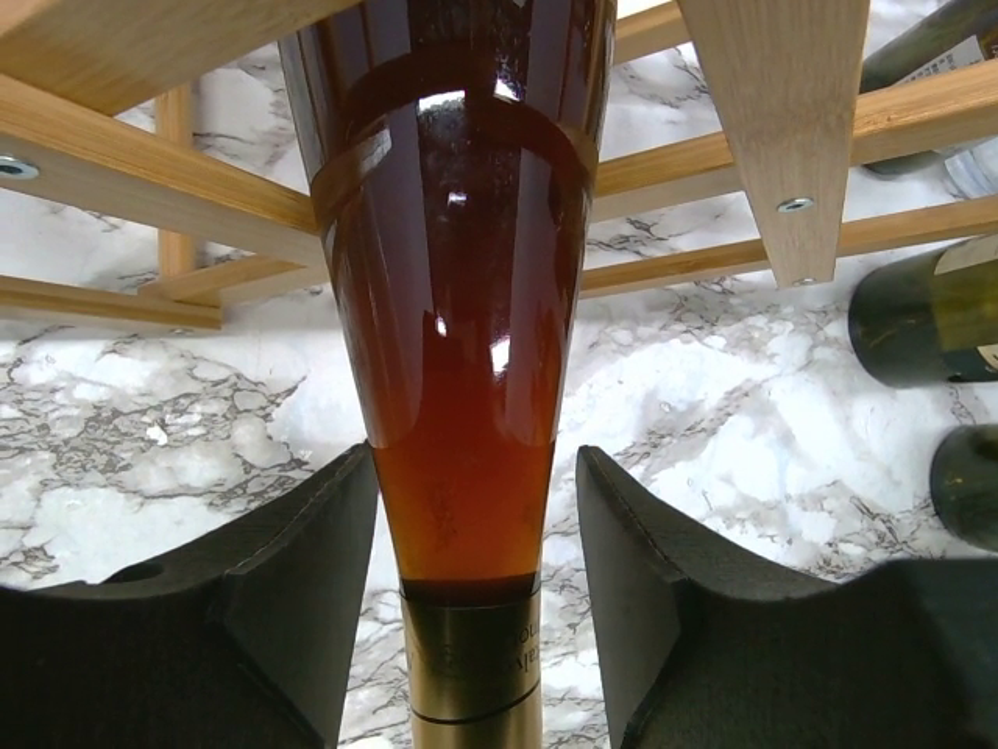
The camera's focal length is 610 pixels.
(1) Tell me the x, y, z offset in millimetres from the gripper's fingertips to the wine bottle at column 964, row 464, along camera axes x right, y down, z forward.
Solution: (270, 28, 196)
